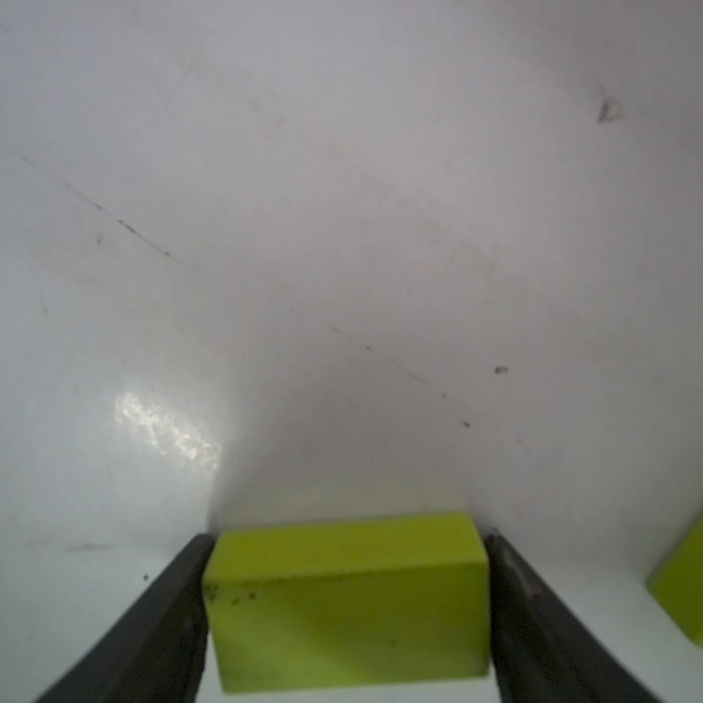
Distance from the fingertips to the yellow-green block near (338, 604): 14 mm.
